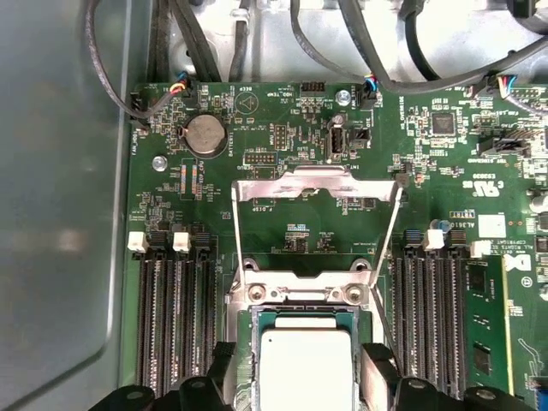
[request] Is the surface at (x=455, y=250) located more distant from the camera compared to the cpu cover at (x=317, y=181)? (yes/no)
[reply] Yes.
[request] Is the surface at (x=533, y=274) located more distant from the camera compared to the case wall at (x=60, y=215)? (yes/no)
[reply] Yes.
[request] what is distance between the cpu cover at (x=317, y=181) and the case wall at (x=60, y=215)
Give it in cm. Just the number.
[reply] 9.5
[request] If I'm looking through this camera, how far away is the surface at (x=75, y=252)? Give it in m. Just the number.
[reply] 0.134
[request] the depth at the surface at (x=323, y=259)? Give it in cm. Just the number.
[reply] 16.8
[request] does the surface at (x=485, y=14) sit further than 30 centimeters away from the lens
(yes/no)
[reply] No.
